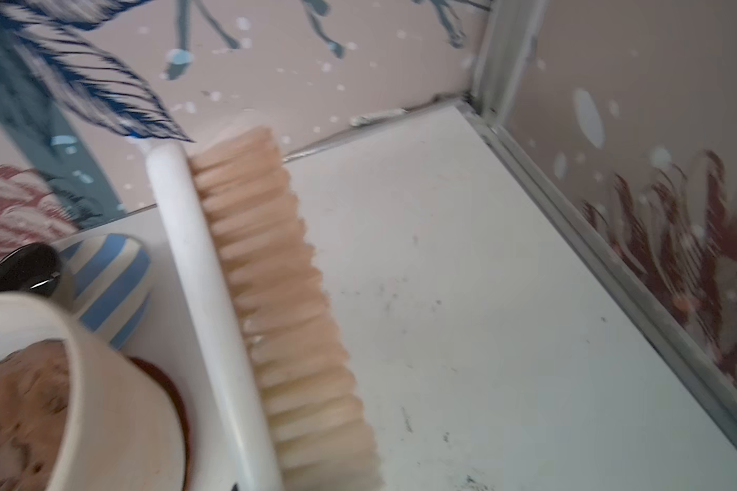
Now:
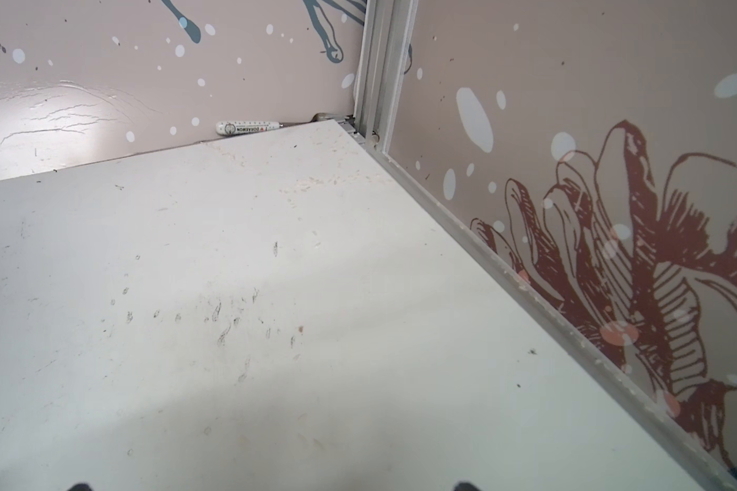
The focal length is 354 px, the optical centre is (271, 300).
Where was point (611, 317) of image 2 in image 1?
[681, 290]
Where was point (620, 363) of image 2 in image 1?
[684, 323]
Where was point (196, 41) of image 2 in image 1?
[340, 57]
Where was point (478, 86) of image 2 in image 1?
[595, 90]
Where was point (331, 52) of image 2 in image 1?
[455, 40]
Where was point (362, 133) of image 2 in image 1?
[480, 111]
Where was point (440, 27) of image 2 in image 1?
[565, 31]
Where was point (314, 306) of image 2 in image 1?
[447, 285]
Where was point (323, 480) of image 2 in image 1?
[457, 389]
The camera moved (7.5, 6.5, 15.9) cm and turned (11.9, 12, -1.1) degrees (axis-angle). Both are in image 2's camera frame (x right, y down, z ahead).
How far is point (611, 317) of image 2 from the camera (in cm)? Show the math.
Same point in image 1: (681, 290)
Lens distortion: small
With the camera's turn undone = (681, 290) rotated by (-11.9, -12, 1.1) degrees = (544, 366)
Parallax in x = 544 - 611 = -67 px
Pixels from centre = 544 - 271 = 273 px
Depth = (focal length * move right - pixels from centre * move ahead) / parallax = (354 * 7.5 - 273 * 15.9) / (-67) = (2655 - 4340.7) / (-67) = -1685.7 / (-67) = 25.2 cm
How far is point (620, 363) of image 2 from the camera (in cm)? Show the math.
Same point in image 1: (684, 323)
Lens distortion: small
With the camera's turn undone = (684, 323) rotated by (-11.9, -12, 1.1) degrees = (550, 394)
Parallax in x = 550 - 620 = -70 px
Pixels from centre = 550 - 271 = 279 px
Depth = (focal length * move right - pixels from centre * move ahead) / parallax = (354 * 7.5 - 279 * 15.9) / (-70) = (2655 - 4436.1) / (-70) = -1781.1 / (-70) = 25.4 cm
